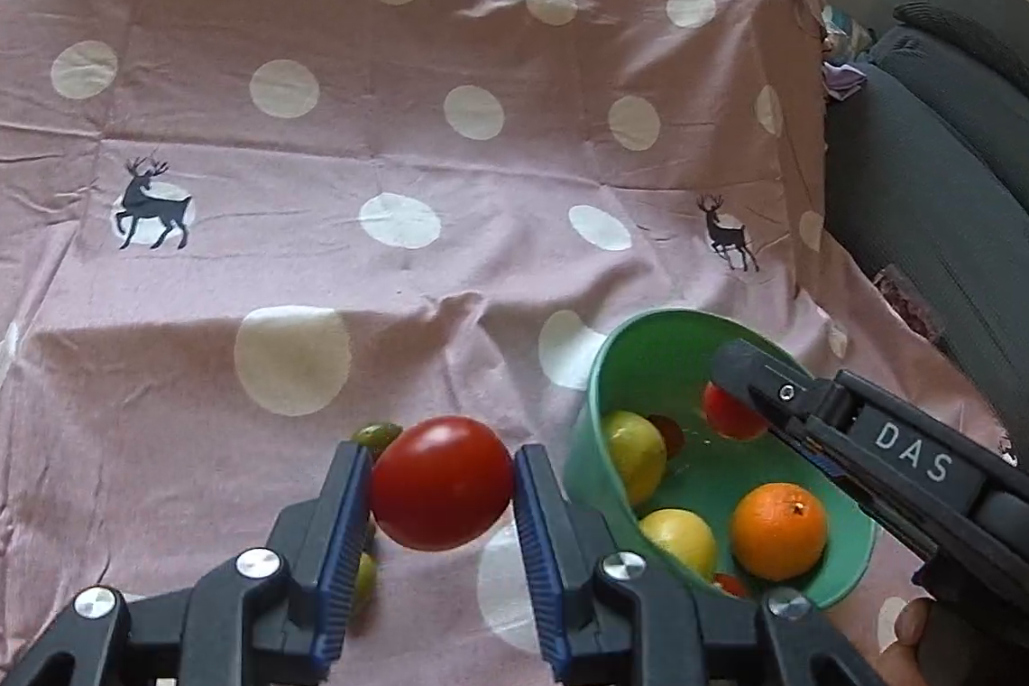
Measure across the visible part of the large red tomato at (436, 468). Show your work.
Physical size ≈ 2.8 cm
Endpoints: (425, 420), (455, 548)
Size in pixels = √((455 - 425)² + (548 - 420)²) = 131 px
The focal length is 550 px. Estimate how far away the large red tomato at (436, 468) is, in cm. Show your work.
Depth = focal length × physical size / size in pixels = 550 × 2.8 / 131 = 11.8 cm
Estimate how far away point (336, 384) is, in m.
0.31
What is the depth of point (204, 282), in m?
0.34
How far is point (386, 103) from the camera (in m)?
0.52
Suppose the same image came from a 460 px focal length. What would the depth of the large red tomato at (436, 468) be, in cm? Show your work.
Depth = focal length × physical size / size in pixels = 460 × 2.8 / 131 = 9.8 cm
